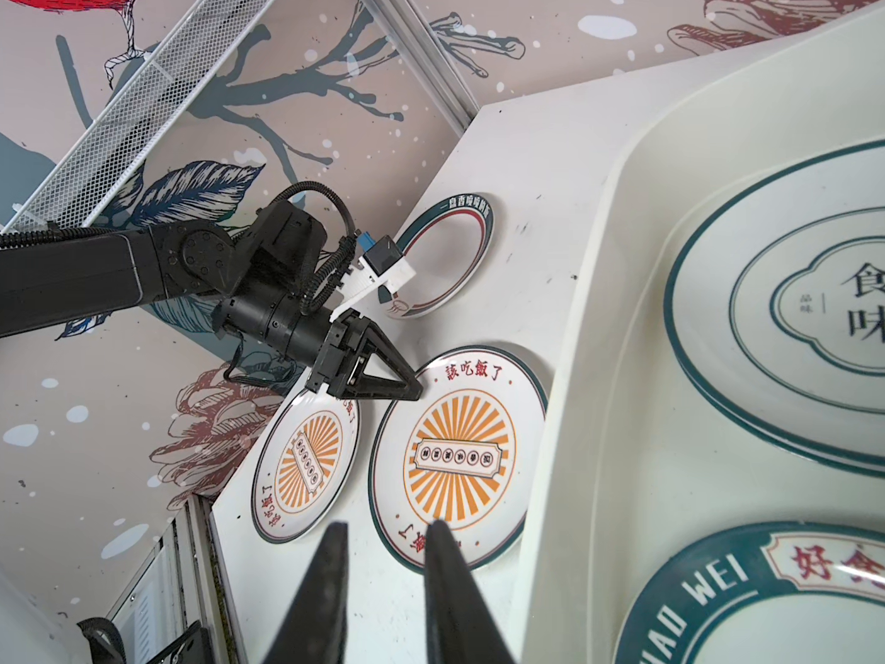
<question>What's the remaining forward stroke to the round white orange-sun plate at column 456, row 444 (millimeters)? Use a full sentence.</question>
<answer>The approach-axis offset between the TCP and the round white orange-sun plate at column 456, row 444 is 215 mm.</answer>
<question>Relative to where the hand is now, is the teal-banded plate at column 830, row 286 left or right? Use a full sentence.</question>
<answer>To center on the teal-banded plate at column 830, row 286, the arm must translate right.</answer>
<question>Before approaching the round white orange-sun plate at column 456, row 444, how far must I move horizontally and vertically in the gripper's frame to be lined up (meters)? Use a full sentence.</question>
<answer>Aligning the claw with the round white orange-sun plate at column 456, row 444 in the end effector's frame takes 0.066 m to the right and 0.186 m down.</answer>
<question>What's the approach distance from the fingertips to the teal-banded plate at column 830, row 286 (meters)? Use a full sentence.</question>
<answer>The forward distance from the fingertips along the tool axis to the teal-banded plate at column 830, row 286 is 0.147 m.</answer>
